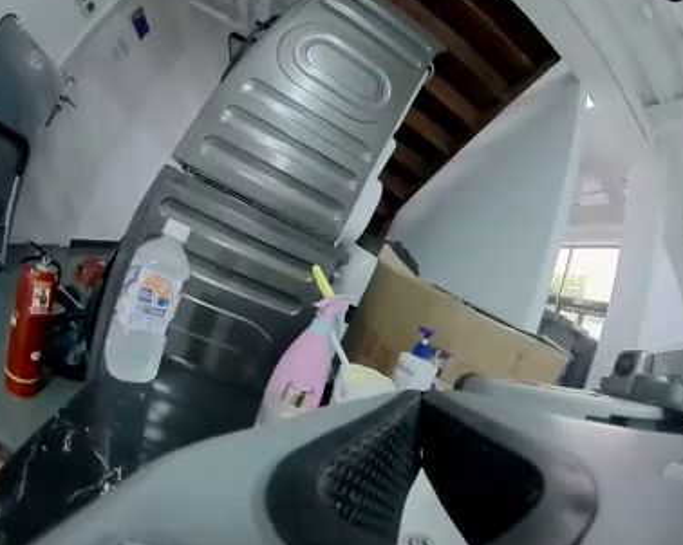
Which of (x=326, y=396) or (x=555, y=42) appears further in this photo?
(x=555, y=42)

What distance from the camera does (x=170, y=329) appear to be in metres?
0.661

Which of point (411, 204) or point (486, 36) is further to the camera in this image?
point (411, 204)

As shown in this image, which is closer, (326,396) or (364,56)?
(326,396)

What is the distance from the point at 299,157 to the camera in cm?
70.3

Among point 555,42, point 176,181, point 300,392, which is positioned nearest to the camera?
point 300,392

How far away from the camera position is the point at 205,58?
2146mm

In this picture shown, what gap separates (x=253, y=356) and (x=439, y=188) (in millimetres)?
1878

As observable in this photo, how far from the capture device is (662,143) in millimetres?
955

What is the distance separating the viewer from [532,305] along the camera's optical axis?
0.937 m

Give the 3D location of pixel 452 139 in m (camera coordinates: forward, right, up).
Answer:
(1.778, 0.790, 1.011)

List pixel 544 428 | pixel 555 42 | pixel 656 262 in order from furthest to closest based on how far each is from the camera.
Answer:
1. pixel 656 262
2. pixel 555 42
3. pixel 544 428

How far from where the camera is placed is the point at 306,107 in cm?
69.1

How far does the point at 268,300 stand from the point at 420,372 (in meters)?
0.431

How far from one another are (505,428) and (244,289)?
70.2 cm

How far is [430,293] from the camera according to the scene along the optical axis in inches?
25.57

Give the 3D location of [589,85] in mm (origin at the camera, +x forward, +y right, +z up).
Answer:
(946, 1381, 1135)

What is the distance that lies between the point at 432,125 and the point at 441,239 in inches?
33.44

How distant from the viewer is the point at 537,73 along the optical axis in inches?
44.55

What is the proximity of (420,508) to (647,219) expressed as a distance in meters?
2.094

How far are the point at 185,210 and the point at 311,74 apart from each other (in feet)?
1.607

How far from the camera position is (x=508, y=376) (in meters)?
0.603

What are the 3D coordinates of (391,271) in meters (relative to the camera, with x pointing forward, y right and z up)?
(0.875, 0.159, 0.003)
